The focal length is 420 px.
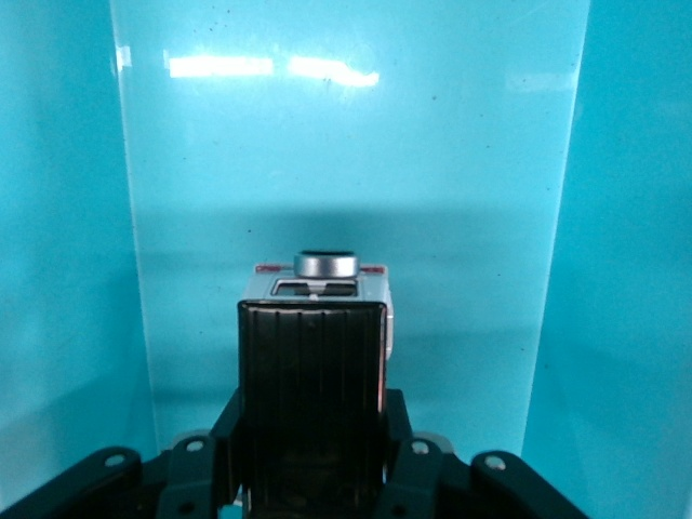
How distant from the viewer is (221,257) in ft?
0.692

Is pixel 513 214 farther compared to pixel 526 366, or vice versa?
pixel 526 366

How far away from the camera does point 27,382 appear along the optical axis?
135 millimetres

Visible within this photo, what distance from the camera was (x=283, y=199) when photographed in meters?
0.207

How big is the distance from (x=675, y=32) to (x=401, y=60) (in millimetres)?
106

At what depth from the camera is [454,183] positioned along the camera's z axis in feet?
0.695

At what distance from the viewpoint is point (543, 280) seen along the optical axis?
0.229 metres

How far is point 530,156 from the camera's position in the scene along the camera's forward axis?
0.694 feet

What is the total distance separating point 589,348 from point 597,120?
108mm

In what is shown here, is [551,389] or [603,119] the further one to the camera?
[551,389]

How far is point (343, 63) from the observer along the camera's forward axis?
0.194 m

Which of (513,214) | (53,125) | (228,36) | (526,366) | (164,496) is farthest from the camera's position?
(526,366)

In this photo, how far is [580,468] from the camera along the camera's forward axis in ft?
0.672

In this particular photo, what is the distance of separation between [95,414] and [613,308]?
229 mm

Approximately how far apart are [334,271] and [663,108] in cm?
14.4

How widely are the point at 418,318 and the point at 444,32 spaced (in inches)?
5.60

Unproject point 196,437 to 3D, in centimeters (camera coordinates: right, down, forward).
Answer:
(-4.4, 5.1, 12.1)

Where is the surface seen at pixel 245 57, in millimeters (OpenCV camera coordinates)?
(-47, -93, 189)

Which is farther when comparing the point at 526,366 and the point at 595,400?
the point at 526,366

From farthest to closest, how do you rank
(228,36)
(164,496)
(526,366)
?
(526,366) > (228,36) > (164,496)

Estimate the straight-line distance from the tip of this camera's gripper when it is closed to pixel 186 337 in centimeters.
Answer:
9.5

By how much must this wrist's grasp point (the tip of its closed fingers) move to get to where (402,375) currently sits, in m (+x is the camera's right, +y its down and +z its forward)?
(0.041, 0.005, 0.073)

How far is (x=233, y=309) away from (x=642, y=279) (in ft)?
0.617

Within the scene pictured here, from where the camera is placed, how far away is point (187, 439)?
0.120 m

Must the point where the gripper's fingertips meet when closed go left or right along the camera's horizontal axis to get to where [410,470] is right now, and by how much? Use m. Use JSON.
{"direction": "right", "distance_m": 0.026}

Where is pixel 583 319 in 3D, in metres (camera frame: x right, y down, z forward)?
(0.114, 0.028, 0.203)

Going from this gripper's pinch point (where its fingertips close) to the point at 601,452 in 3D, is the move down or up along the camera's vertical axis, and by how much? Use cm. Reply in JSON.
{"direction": "down", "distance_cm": 2.9}
